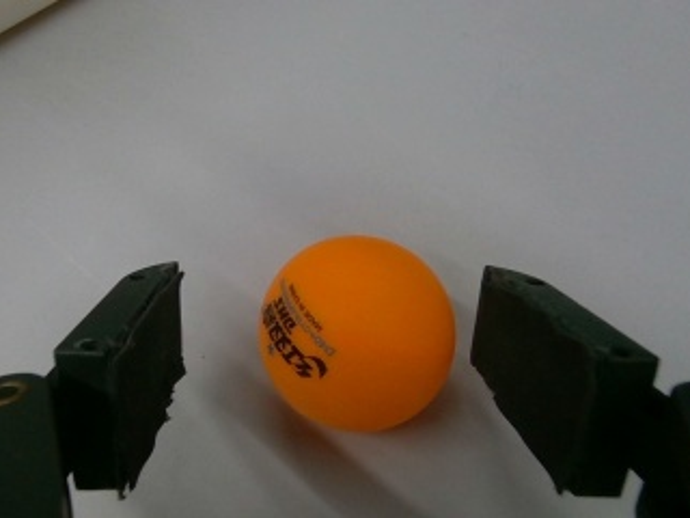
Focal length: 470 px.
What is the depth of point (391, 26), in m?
0.18
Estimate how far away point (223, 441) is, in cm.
10.8
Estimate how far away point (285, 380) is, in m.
0.09
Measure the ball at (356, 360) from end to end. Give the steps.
Physical size ≈ 3.8 cm
Edges: (356, 236), (356, 430)
Apparent size = 430 − 236 = 194 px
